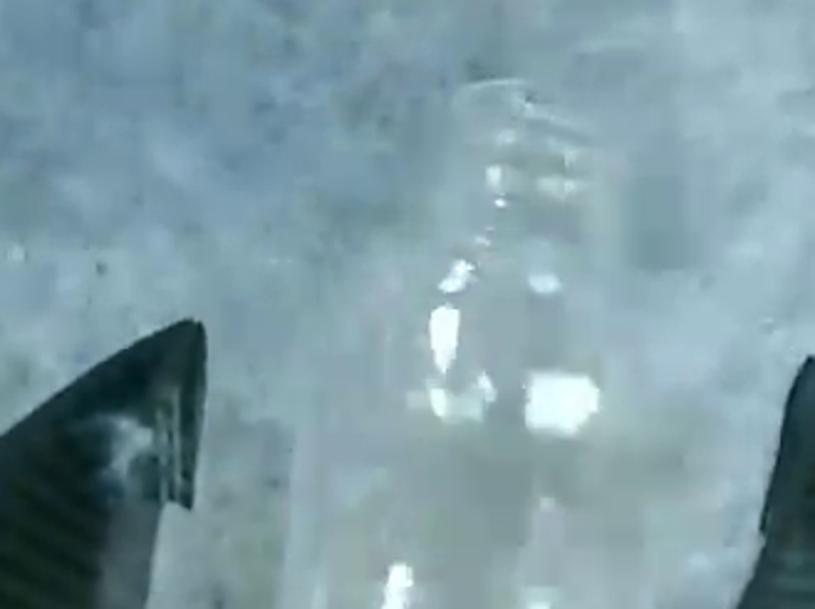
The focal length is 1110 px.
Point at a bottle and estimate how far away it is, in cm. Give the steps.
Pixel: (466, 602)
Endpoints: (306, 405), (647, 430)
Span in pixels = sqrt((647 - 306)^2 + (430 - 405)^2) = 342 px
Real span ≈ 4.4 cm
Distance from the camera = focal length * real span / span in pixels = 1110 * 4.4 / 342 = 14.3 cm
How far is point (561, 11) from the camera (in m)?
0.13
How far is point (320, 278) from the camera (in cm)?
13.8
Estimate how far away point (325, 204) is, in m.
0.13
